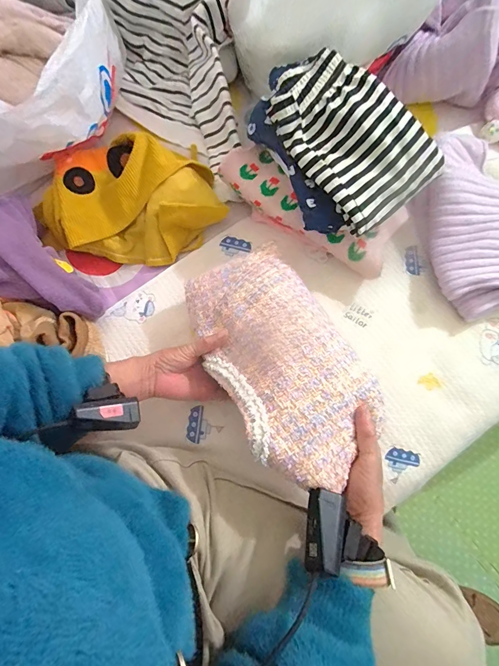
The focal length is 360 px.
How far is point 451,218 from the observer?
516mm

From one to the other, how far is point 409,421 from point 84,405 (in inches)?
16.89

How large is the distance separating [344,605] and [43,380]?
14.14 inches

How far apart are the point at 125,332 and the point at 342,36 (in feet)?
1.693

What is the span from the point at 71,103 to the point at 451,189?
1.710 ft

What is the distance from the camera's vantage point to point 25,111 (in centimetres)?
39.9

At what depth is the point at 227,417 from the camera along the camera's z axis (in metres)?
0.511

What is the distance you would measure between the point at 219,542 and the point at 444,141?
0.619 meters

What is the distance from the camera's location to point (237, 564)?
37.0cm

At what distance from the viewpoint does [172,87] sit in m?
0.644

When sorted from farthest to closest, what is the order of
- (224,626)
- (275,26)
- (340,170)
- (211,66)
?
(211,66)
(275,26)
(340,170)
(224,626)

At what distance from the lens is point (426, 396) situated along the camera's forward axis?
51.7 centimetres

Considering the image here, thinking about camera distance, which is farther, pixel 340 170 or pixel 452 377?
pixel 452 377

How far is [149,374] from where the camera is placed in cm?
44.3

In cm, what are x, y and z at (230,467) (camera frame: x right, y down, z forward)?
(-2.6, 18.3, 48.8)

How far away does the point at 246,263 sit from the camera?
0.489 m

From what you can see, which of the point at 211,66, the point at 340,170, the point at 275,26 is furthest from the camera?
the point at 211,66

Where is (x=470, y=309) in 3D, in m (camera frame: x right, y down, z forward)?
(0.315, -0.034, 0.507)

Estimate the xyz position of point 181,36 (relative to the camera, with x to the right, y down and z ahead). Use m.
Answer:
(-0.120, -0.519, 0.624)

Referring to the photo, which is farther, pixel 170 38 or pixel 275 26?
pixel 170 38

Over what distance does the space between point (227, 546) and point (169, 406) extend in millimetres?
198

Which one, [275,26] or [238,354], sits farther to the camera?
[275,26]

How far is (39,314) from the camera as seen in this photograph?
47.9cm
